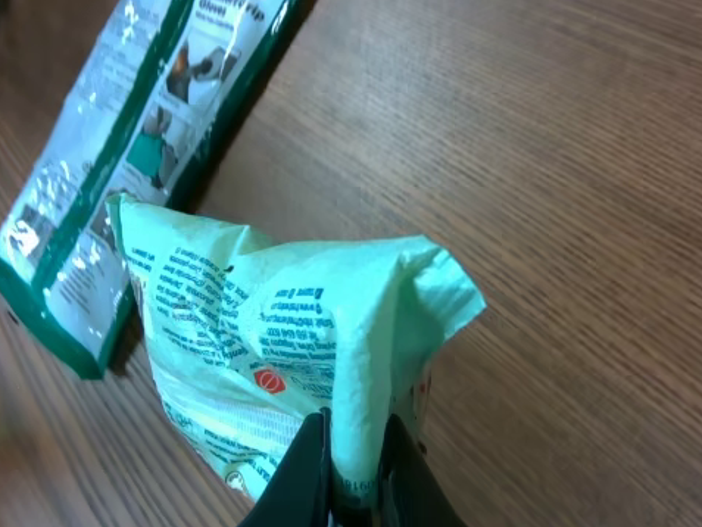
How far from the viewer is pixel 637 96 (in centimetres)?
17.8

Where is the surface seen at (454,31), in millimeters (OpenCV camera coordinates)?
(47, -105, 215)

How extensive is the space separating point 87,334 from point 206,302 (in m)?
0.21

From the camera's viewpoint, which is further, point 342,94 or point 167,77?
point 167,77

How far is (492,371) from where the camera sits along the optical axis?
189 millimetres

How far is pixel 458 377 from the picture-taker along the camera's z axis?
195 millimetres

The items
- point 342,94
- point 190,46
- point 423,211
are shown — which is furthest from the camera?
point 190,46

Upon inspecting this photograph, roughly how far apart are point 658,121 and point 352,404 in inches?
6.61

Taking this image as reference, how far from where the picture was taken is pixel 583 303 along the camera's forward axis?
178mm

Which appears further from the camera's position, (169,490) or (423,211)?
(169,490)

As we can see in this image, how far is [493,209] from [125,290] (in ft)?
0.67

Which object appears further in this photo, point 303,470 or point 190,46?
point 190,46

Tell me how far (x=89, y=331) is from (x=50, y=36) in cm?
23.4

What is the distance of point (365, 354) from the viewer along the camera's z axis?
0.08 m

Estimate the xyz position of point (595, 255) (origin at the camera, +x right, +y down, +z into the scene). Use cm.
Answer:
(9.2, -0.3, 17.8)

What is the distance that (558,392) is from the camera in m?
0.18

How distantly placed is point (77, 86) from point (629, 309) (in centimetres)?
33.8

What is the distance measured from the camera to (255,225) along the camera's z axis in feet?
0.81

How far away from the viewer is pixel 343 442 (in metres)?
0.08

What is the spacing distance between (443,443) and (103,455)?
0.671 feet

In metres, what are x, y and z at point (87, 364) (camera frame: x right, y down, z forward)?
(-0.152, 0.058, 0.276)

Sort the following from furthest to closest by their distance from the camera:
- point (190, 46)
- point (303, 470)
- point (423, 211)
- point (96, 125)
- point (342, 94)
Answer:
point (96, 125), point (190, 46), point (342, 94), point (423, 211), point (303, 470)

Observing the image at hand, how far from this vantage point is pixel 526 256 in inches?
7.44
